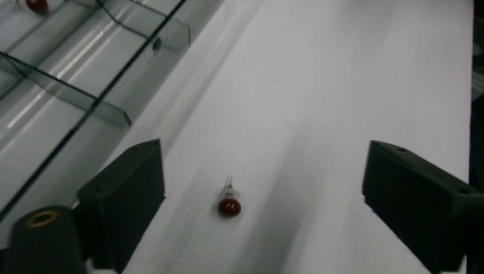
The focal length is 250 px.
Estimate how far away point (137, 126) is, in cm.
13.5
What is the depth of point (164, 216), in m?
0.120
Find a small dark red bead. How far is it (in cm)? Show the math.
Position in the image: (228, 208)
Endpoints: (218, 207), (240, 207)
Size in the image = 240 − 218 = 22 px
Physical size ≈ 1.0 cm
Depth = focal length × physical size ÷ size in the image = 250 × 1.0 ÷ 22 = 11.4 cm
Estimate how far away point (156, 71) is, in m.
0.147
